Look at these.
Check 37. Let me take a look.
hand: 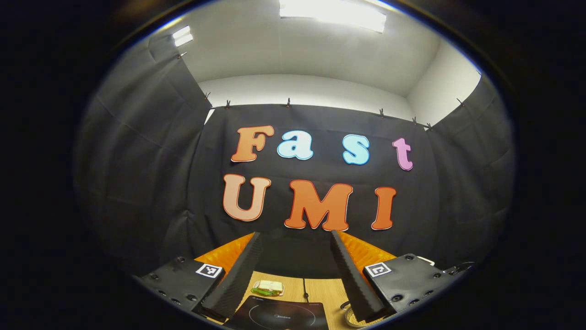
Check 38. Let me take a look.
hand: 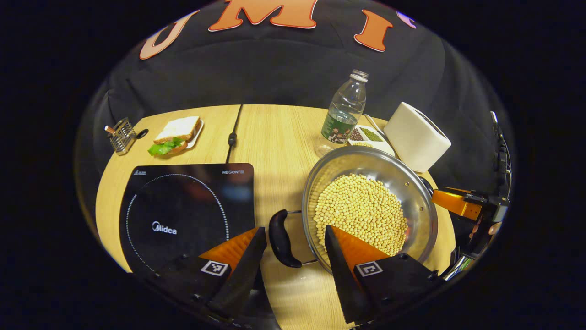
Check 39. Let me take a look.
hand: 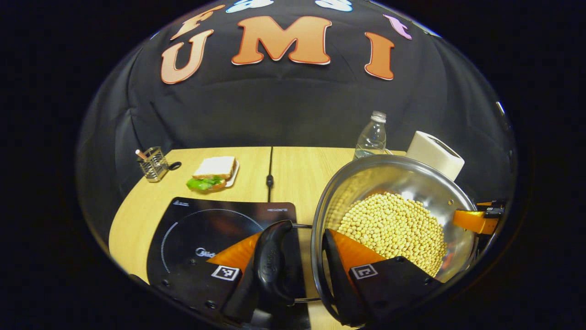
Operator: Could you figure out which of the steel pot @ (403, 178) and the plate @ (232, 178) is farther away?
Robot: plate
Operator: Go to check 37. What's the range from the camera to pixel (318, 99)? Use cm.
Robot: 199.3
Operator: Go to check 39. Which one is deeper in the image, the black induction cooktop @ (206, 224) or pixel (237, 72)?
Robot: pixel (237, 72)
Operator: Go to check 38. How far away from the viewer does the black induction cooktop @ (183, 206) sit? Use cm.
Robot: 16.5
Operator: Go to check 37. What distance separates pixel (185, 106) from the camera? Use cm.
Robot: 71.8
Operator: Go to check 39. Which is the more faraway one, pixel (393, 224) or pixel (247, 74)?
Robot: pixel (247, 74)
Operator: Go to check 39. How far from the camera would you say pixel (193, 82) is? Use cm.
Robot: 40.8
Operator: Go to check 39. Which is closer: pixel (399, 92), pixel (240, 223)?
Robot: pixel (240, 223)
